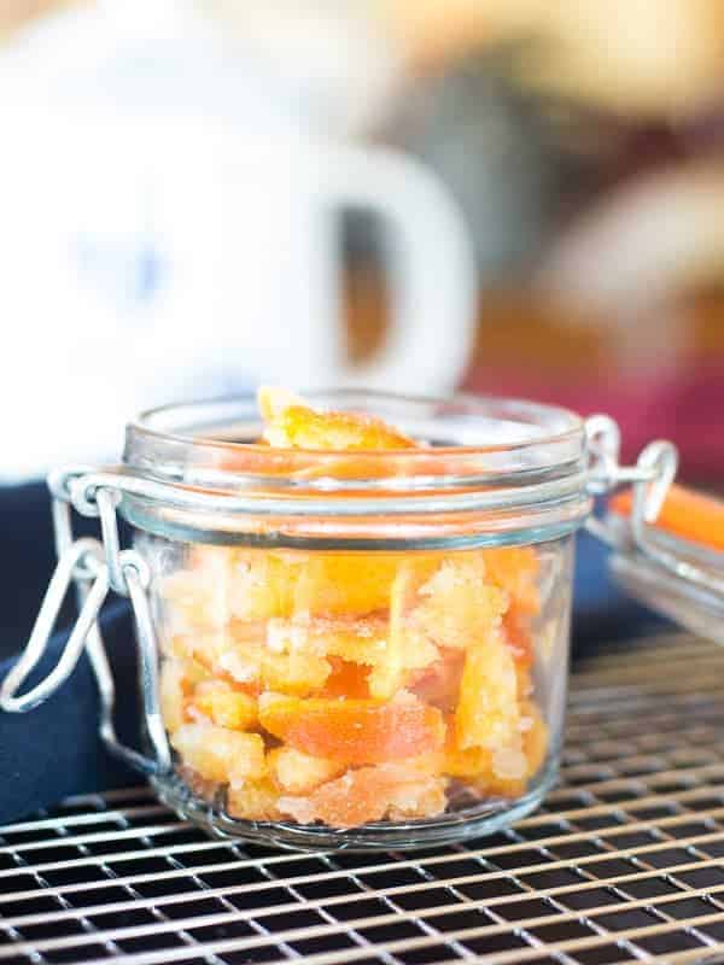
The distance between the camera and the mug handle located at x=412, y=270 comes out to 599 millimetres.
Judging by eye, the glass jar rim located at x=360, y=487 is 338 millimetres from the camera.
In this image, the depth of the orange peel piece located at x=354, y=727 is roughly 336 millimetres.
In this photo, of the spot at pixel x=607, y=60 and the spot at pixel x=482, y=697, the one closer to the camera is the spot at pixel x=482, y=697.
